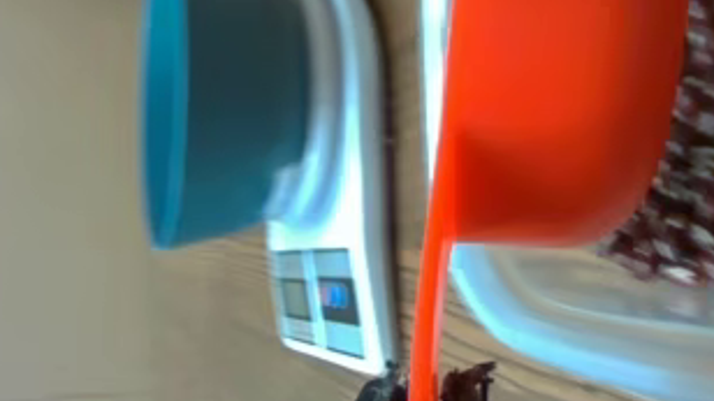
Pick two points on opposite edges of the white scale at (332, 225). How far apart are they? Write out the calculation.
True size ≈ 5.5 cm
Edge pixels: (280, 174), (387, 169)
Size in the image = √((387 − 280)² + (174 − 169)²) = 107 px
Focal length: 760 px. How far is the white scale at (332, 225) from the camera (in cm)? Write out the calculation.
Depth = focal length × true size ÷ size in the image = 760 × 5.5 ÷ 107 = 39.1 cm
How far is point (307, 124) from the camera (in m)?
0.372
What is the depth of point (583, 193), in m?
0.099
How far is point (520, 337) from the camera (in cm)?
14.7
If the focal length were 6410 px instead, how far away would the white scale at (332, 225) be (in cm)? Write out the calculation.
Depth = focal length × true size ÷ size in the image = 6410 × 5.5 ÷ 107 = 329.5 cm
